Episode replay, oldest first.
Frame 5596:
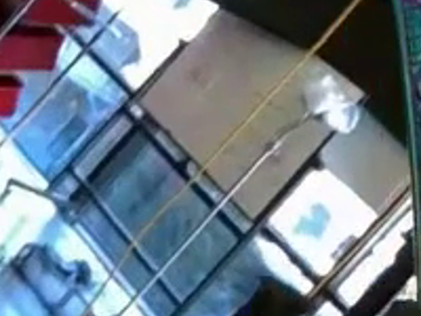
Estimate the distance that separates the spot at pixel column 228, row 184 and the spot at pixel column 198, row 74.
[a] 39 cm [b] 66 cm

b

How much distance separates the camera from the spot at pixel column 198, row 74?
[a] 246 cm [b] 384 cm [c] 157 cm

b

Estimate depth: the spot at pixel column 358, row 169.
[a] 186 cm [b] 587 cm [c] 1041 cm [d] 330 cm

d

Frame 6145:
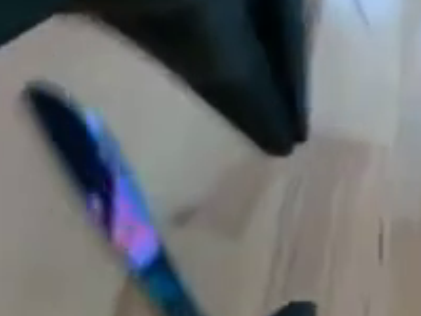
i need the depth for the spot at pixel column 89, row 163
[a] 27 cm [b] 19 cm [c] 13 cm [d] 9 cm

a

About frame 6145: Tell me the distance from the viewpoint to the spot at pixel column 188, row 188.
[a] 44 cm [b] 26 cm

b

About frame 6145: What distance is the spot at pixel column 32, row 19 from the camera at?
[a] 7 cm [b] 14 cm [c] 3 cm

b

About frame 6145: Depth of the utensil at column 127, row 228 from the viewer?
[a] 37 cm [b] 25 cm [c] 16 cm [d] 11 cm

b

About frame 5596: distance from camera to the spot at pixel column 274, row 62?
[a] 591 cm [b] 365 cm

b

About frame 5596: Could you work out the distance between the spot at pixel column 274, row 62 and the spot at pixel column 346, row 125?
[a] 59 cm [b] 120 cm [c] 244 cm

a

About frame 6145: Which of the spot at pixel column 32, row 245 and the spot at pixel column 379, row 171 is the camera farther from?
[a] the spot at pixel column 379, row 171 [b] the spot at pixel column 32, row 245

a

